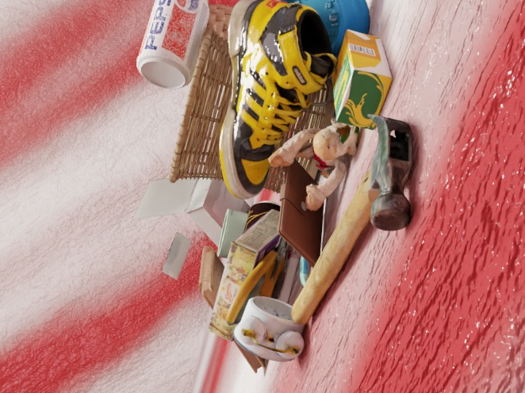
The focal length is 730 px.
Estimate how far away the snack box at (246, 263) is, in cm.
102.1
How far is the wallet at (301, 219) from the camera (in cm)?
87.9
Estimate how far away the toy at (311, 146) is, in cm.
83.0
